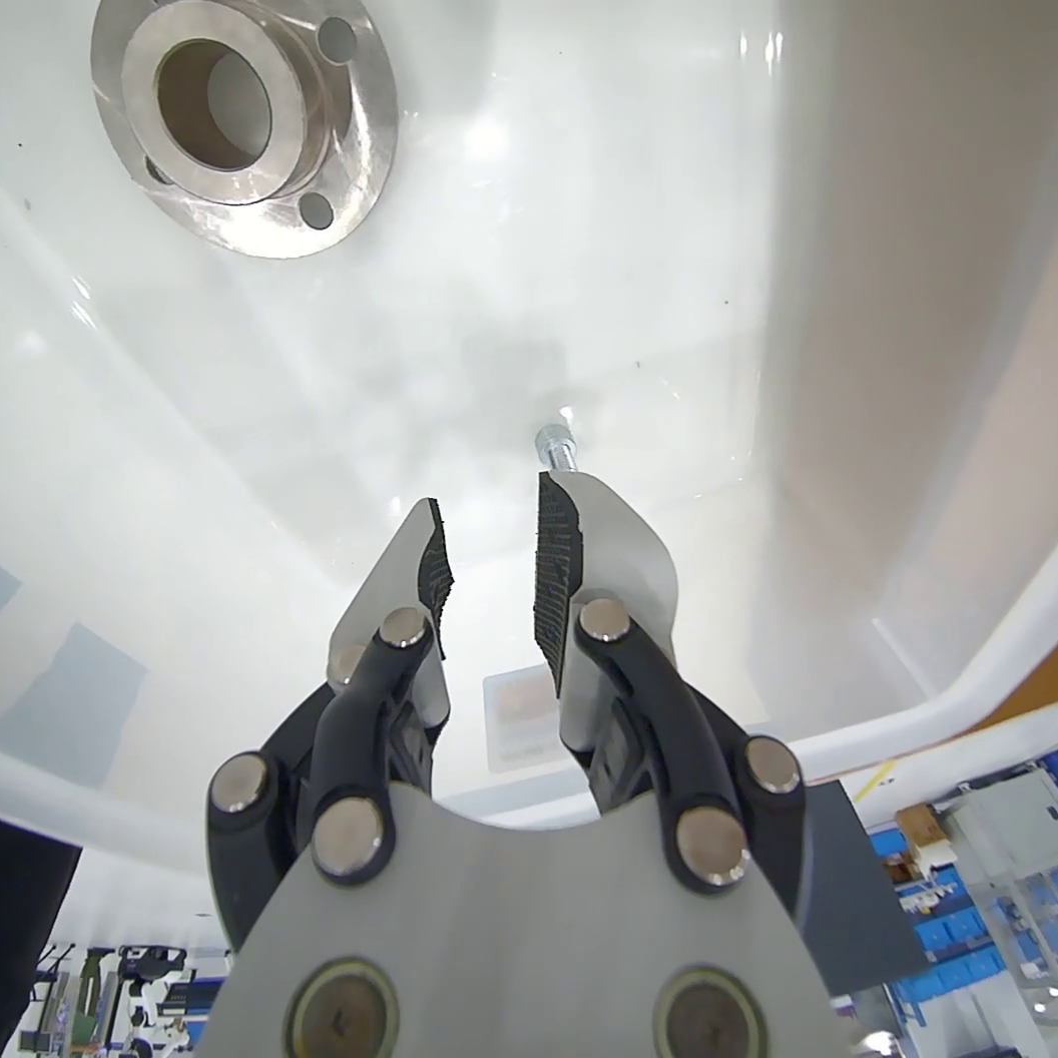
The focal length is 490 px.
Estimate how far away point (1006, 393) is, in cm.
7.6
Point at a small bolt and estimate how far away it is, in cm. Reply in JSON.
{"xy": [236, 783], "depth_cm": 6.7}
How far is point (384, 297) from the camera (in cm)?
12.2
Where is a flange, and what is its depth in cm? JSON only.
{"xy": [254, 119], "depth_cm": 8.6}
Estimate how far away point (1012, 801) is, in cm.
393.8
